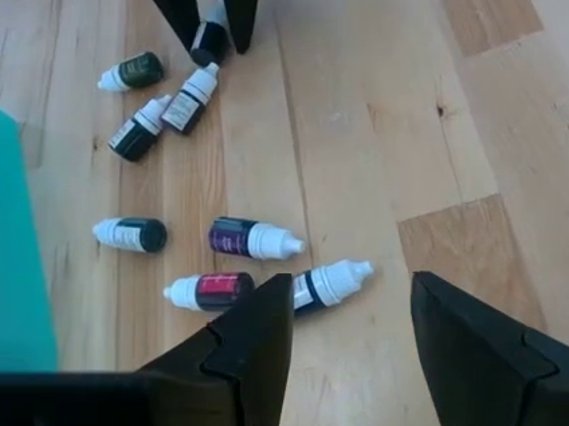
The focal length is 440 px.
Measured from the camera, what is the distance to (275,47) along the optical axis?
270 millimetres

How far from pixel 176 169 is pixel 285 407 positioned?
15.3 cm

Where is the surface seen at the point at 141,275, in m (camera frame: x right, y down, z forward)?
(-0.081, 0.036, 0.254)

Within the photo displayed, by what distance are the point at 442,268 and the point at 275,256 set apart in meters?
0.076

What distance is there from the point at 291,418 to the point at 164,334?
0.084 metres

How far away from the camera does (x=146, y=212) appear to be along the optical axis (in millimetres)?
270

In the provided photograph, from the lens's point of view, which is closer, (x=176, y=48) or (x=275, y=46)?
(x=275, y=46)

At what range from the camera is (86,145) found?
1.043ft

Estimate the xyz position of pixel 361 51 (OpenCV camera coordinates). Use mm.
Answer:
(43, -90, 240)

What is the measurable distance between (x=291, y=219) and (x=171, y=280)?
0.077m

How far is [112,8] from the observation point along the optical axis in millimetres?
367

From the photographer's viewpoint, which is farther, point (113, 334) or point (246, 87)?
point (246, 87)

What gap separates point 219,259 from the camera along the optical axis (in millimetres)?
234

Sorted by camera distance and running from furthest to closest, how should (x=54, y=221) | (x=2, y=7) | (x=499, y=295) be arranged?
(x=2, y=7) > (x=54, y=221) > (x=499, y=295)

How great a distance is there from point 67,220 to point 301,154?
6.70 inches

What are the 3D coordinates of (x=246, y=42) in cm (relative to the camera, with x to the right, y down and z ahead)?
(-2.3, -10.6, 27.2)

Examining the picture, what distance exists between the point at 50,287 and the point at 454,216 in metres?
0.247

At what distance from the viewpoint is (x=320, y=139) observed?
0.231 meters

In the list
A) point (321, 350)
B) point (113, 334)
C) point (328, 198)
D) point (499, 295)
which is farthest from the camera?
point (113, 334)

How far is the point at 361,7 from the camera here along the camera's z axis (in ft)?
0.824

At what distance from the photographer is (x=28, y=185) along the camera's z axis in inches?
13.05

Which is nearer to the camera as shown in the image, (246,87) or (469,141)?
(469,141)

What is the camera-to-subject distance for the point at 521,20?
20.4 cm
